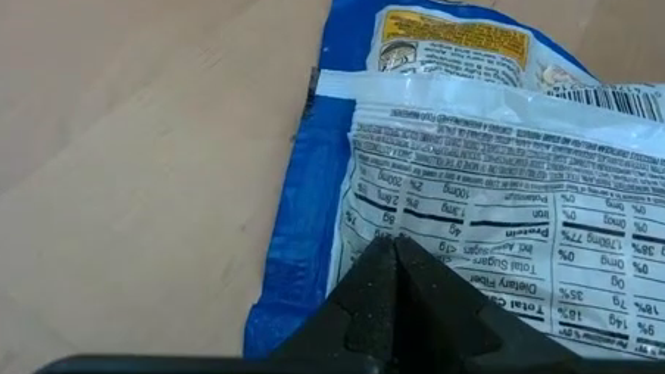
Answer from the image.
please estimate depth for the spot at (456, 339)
Approximately 63 mm
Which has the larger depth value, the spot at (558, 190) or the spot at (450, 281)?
The spot at (558, 190)
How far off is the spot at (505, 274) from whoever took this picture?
Approximately 99 mm
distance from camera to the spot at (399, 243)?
Approximately 101 mm
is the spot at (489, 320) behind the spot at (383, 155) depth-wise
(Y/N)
N
